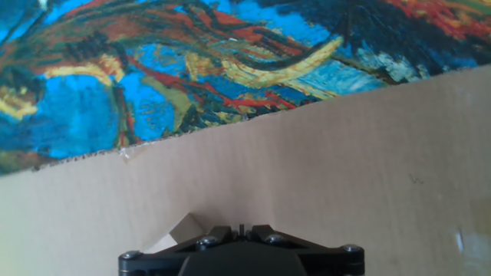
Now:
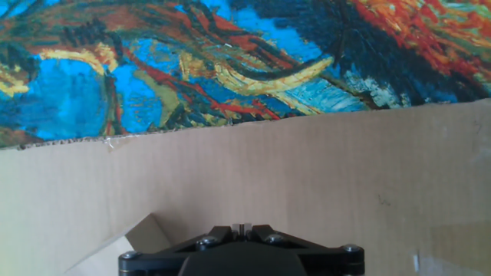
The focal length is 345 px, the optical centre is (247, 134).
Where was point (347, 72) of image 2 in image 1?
[359, 50]
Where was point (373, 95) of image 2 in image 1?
[389, 70]
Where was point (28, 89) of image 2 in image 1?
[36, 109]
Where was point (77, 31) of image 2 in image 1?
[80, 45]
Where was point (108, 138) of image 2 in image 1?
[123, 149]
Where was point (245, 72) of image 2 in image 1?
[254, 64]
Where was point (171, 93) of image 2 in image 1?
[181, 96]
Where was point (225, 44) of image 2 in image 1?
[230, 39]
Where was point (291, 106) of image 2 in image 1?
[306, 93]
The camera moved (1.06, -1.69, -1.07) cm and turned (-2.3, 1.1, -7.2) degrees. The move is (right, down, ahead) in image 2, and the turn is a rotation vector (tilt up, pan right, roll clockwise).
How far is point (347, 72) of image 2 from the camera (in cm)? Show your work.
Match in image 1: (359, 50)
Lens distortion: small
Corrected for the turn = (359, 50) rotated by (2.3, -1.1, 7.2) degrees = (363, 50)
Parallax in y = 50 - 72 = -22 px
Pixels from centre = 50 - 134 = -84 px
Depth = (focal length * move down - pixels from centre * move ahead) / parallax = (345 * (-1.69) - (-84) * (-1.07)) / (-22) = (-583.05 - 89.88) / (-22) = -672.93 / (-22) = 30.6 cm
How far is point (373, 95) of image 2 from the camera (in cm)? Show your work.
Match in image 1: (389, 70)
Lens distortion: small
Corrected for the turn = (389, 70) rotated by (2.3, -1.1, 7.2) degrees = (390, 74)
Parallax in y = 74 - 95 = -21 px
Pixels from centre = 74 - 134 = -60 px
Depth = (focal length * move down - pixels from centre * move ahead) / parallax = (345 * (-1.69) - (-60) * (-1.07)) / (-21) = (-583.05 - 64.2) / (-21) = -647.25 / (-21) = 30.8 cm
